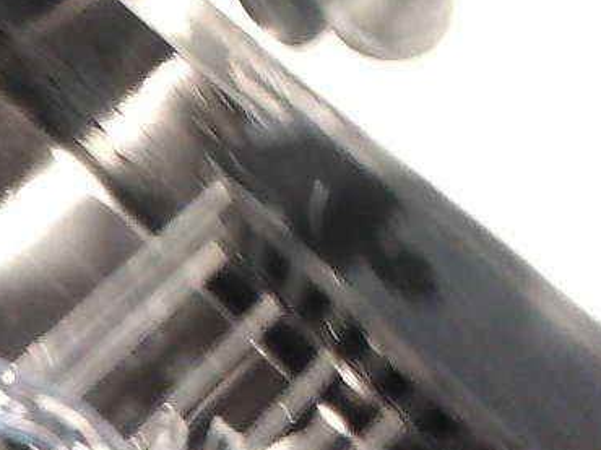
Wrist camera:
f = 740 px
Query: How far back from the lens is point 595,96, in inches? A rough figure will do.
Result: 11 inches or so.
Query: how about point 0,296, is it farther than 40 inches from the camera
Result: nope
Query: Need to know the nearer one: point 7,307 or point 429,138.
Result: Point 429,138 is in front.
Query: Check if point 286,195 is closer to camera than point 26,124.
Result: yep
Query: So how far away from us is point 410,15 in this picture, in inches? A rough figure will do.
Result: That's 10 inches.
